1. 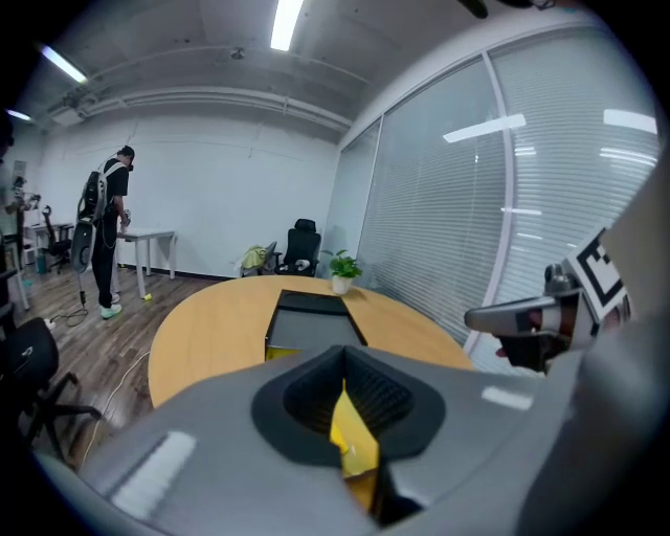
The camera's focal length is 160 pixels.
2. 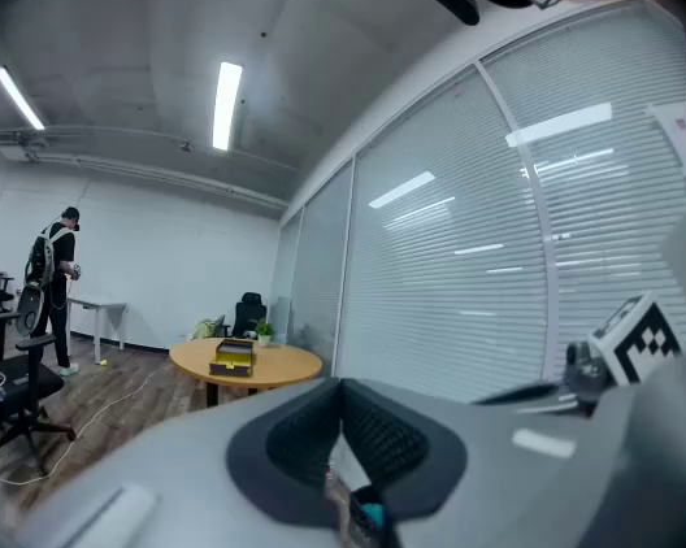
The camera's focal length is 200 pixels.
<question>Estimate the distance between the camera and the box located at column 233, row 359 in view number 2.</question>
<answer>By my estimate, the box located at column 233, row 359 in view number 2 is 96.6 cm from the camera.</answer>
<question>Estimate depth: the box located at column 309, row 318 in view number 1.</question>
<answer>The box located at column 309, row 318 in view number 1 has a depth from the camera of 39.6 cm.</answer>
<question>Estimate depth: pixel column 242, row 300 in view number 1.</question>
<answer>Pixel column 242, row 300 in view number 1 appears at a camera distance of 51.3 cm.</answer>
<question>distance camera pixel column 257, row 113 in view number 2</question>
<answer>Measured from the camera, pixel column 257, row 113 in view number 2 is 224.4 cm away.</answer>
